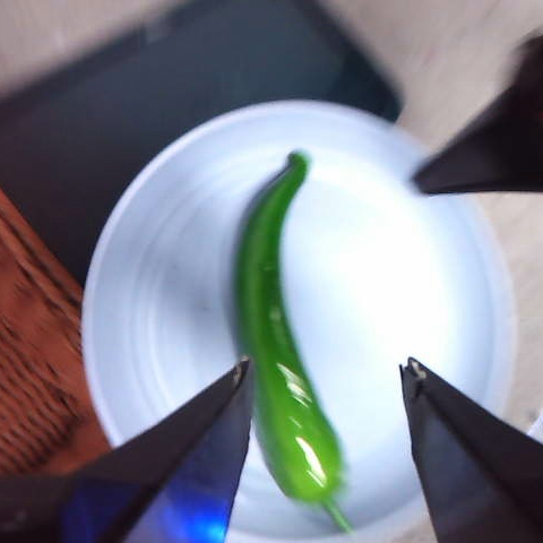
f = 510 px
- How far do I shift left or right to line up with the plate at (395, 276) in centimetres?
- Right 4.4 centimetres.
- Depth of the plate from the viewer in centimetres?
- 34.5 centimetres.
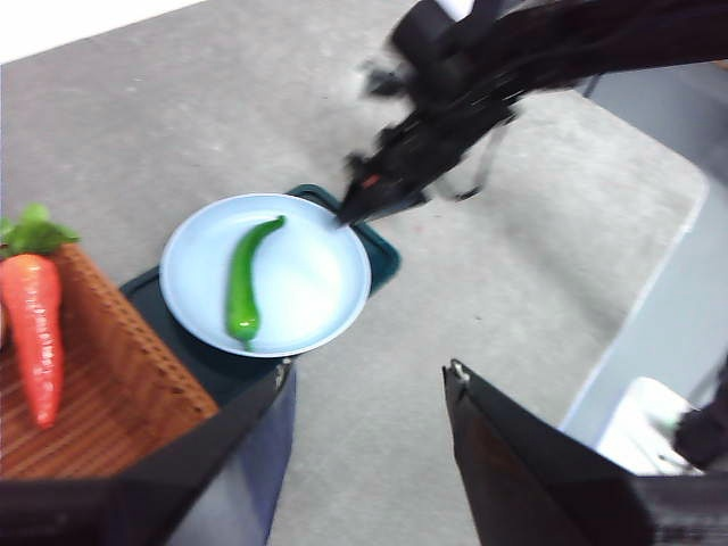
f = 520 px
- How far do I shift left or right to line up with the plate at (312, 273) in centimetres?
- Left 6.4 centimetres.
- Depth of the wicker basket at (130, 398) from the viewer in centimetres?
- 43.5 centimetres.
